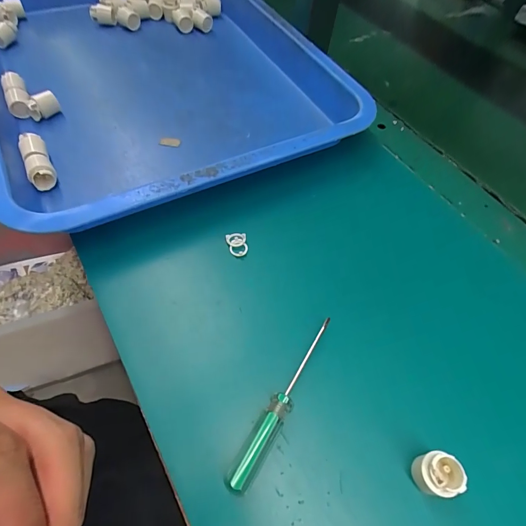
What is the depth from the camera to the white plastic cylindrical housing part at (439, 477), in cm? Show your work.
Edges: (410, 474), (466, 474)
True size across the view ~ 3.0 cm
Size in the image = 466 - 410 = 56 px
Focal length ~ 350 px
Depth = focal length * true size / size in the image = 350 * 3.0 / 56 = 18.8 cm
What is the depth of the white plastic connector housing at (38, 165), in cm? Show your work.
Edges: (25, 132), (48, 191)
True size across the view ~ 5.4 cm
Size in the image = sqrt((48 - 25)**2 + (191 - 132)**2) = 63 px
Depth = focal length * true size / size in the image = 350 * 5.4 / 63 = 30.0 cm
